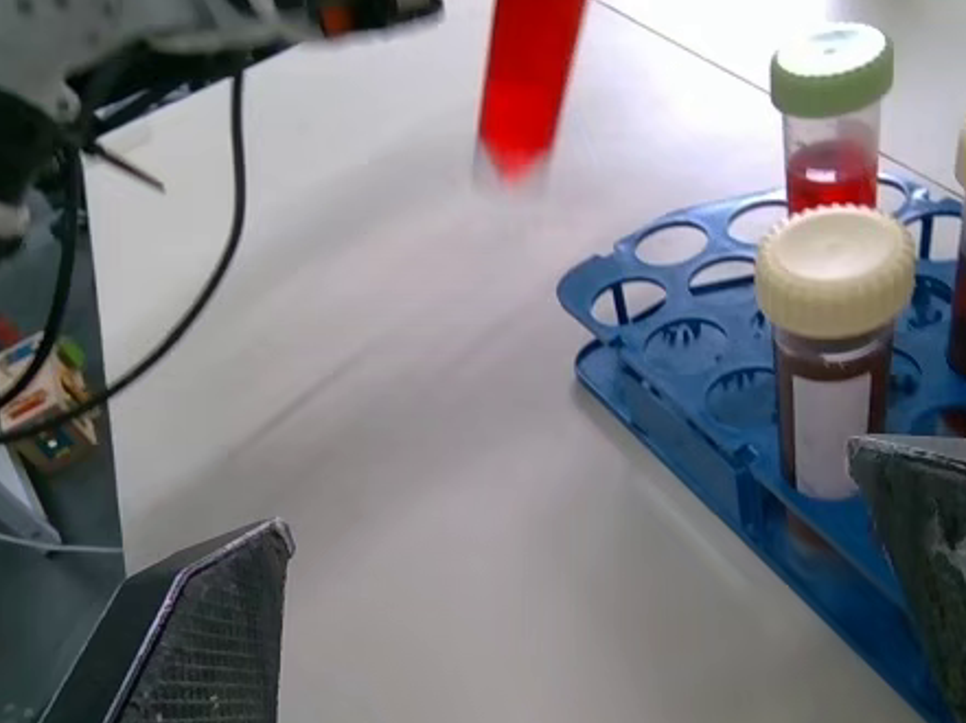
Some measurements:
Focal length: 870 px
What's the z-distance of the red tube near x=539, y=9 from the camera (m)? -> about 0.172 m
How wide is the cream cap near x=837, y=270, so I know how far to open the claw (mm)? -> about 34 mm
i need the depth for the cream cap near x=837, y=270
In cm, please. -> about 18.9 cm
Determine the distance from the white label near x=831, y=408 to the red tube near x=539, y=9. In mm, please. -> about 114 mm
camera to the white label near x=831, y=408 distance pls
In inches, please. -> about 8.4 in
